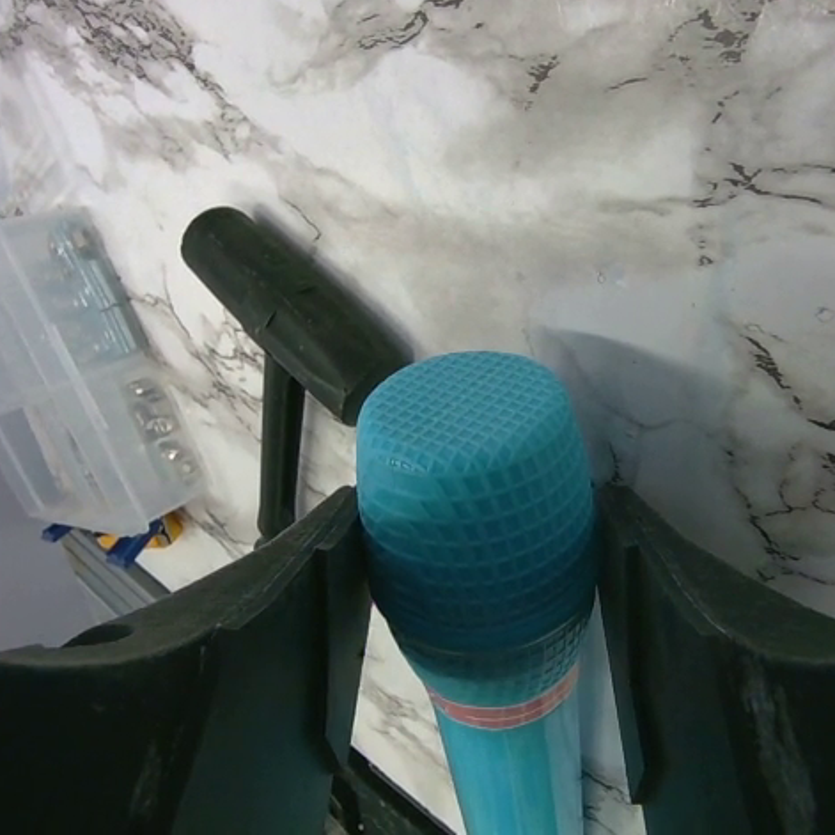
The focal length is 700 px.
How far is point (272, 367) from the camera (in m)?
0.192
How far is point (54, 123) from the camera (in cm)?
26.2
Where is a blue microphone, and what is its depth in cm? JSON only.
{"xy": [470, 458], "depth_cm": 11.1}
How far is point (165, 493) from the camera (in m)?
0.291
